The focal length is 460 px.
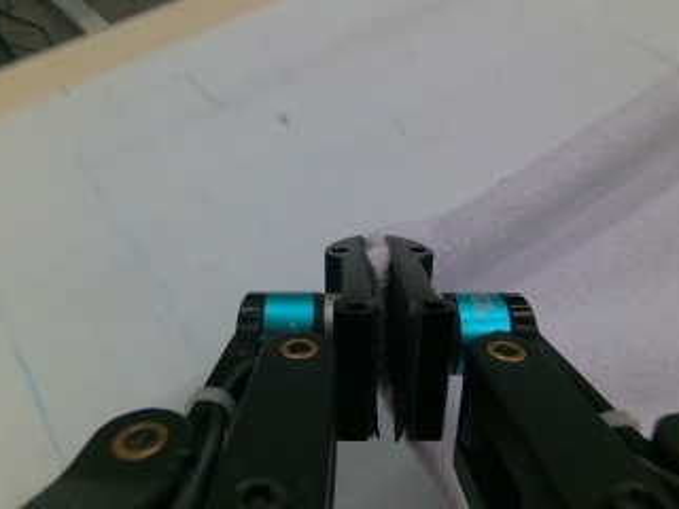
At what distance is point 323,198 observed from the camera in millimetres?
200

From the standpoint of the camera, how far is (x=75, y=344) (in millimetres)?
165

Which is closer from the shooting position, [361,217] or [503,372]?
[503,372]

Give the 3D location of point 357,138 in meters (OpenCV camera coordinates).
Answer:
(0.008, -0.055, 0.218)

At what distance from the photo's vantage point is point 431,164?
0.210 m

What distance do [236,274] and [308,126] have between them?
0.086 metres

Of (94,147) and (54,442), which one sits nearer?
(54,442)

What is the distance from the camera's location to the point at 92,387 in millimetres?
157

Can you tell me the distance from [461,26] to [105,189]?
8.43 inches

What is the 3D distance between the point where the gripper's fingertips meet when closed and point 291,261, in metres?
0.074

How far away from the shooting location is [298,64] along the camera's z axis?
0.250m

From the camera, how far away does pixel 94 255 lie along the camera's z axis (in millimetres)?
185

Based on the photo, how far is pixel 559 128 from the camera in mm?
222

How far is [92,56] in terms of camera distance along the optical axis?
0.869 feet

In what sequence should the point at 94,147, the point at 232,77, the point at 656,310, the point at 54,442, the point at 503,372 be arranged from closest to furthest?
1. the point at 503,372
2. the point at 54,442
3. the point at 656,310
4. the point at 94,147
5. the point at 232,77

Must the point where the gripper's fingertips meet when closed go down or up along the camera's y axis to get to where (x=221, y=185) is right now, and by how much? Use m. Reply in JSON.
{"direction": "up", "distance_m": 0.038}

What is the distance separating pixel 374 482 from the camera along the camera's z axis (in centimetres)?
14.1

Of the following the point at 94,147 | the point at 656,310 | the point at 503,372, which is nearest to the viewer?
the point at 503,372

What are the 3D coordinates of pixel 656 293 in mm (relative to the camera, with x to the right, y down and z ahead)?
(119, 15, 175)

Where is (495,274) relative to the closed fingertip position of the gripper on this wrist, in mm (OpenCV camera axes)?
(53, 0, 65)

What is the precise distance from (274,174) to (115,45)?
0.497 ft

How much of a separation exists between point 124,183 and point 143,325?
74 millimetres

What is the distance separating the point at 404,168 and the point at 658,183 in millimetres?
110

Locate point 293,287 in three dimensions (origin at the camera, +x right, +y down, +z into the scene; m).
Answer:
(-0.018, 0.013, 0.177)

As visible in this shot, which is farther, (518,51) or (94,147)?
(518,51)

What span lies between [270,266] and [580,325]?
117 millimetres

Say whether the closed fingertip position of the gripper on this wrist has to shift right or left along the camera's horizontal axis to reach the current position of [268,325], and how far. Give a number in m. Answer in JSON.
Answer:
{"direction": "left", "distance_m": 0.020}
